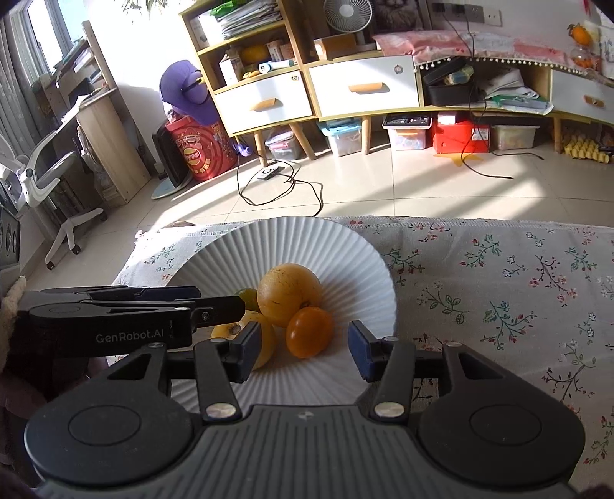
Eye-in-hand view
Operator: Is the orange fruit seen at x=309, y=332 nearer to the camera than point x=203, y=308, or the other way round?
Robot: Point x=203, y=308
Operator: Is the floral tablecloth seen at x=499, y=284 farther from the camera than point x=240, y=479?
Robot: Yes
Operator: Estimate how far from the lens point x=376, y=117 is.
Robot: ~38.0 inches
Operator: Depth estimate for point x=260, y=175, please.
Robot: ~44.3 inches
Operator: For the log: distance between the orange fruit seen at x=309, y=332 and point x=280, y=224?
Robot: ~4.9 inches
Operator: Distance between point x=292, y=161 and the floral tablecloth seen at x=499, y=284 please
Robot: ~42.4 inches
